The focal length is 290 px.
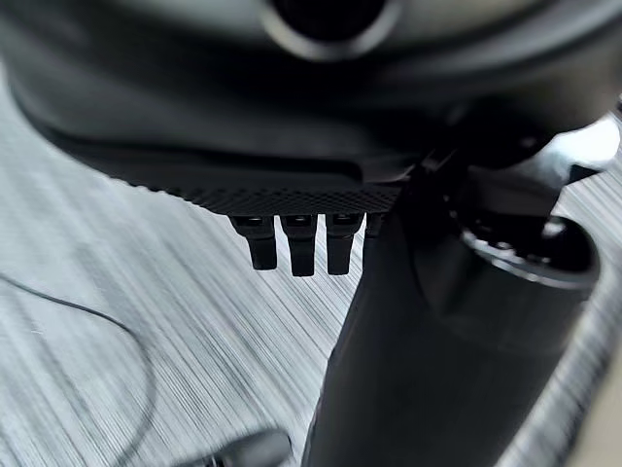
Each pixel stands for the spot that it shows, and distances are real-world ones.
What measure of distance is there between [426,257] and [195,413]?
64.2 centimetres

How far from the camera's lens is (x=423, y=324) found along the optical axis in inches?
2.62

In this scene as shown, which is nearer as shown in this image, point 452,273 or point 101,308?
point 452,273

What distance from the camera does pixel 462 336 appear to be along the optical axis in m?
0.06

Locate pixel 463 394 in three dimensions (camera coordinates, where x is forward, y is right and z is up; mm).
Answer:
(67, 31, -34)

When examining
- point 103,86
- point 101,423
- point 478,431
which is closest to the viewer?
point 103,86

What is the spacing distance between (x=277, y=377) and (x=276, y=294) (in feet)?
0.55

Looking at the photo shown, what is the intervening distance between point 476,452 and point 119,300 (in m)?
0.74

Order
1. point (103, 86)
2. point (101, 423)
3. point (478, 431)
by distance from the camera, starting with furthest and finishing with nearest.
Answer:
point (101, 423)
point (478, 431)
point (103, 86)

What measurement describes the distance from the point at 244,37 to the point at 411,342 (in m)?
0.07

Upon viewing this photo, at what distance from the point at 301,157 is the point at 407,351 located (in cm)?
5.2

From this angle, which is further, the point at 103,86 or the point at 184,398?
the point at 184,398

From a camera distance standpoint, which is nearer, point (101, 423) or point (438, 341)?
point (438, 341)

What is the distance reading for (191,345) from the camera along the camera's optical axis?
602mm

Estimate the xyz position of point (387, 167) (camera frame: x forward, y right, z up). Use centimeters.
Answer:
(6.4, 1.3, 1.7)

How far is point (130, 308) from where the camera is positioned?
2.066 ft

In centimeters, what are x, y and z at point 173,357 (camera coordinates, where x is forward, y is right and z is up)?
(59.3, -30.5, -22.6)

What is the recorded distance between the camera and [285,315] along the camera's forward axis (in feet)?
2.07

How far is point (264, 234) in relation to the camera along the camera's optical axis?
0.492 feet

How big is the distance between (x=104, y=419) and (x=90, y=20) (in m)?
0.73

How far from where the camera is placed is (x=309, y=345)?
2.002ft

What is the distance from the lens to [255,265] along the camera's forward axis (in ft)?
0.58

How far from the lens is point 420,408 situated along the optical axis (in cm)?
7.4
